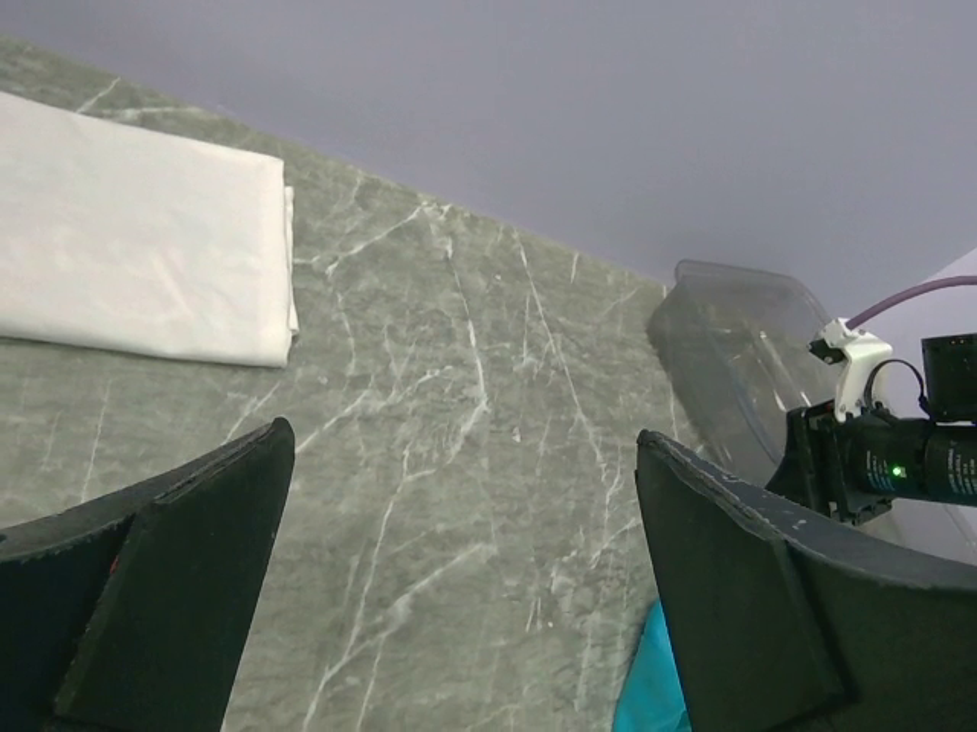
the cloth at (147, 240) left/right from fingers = left 25 centimeters
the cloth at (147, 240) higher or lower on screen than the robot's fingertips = higher
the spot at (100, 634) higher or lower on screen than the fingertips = lower
